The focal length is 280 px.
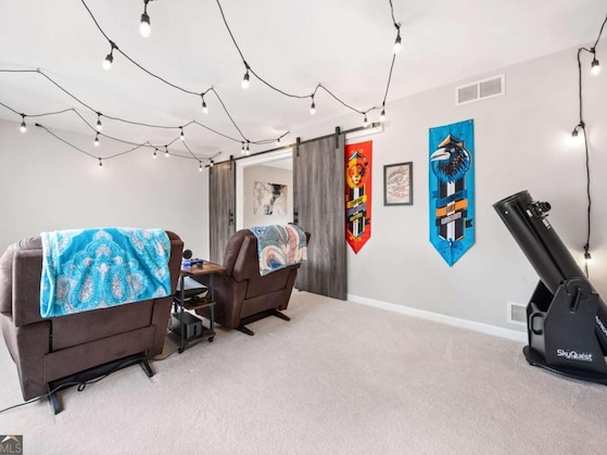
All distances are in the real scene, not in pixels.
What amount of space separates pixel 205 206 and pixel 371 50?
4731 millimetres

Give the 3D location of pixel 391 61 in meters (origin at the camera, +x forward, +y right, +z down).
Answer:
(2.48, 0.79, -1.50)

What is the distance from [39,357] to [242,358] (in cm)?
124

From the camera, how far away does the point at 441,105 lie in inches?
116

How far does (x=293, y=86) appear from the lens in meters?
2.95

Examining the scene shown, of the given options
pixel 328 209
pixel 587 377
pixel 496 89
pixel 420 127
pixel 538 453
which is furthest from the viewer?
pixel 328 209

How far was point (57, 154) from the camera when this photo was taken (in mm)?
4157

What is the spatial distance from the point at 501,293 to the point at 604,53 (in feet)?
6.84

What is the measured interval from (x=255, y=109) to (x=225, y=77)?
0.84m

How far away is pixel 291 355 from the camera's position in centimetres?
225

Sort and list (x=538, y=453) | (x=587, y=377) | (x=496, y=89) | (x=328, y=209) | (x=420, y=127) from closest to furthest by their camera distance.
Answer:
(x=538, y=453)
(x=587, y=377)
(x=496, y=89)
(x=420, y=127)
(x=328, y=209)

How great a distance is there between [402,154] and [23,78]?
3996 mm

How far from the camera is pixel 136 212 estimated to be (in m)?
5.01

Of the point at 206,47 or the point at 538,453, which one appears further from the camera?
the point at 206,47

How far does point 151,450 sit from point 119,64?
2.96m

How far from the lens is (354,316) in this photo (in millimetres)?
3139

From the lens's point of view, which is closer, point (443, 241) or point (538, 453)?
point (538, 453)

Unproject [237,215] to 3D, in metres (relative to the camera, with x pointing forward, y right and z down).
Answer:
(5.54, -1.33, -0.24)

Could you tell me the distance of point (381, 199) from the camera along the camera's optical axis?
340 cm

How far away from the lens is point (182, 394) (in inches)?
68.6

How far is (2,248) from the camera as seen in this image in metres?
3.77

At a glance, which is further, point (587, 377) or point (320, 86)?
point (320, 86)

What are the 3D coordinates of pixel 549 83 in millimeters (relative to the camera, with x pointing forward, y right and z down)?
(2375, 2107, -1235)
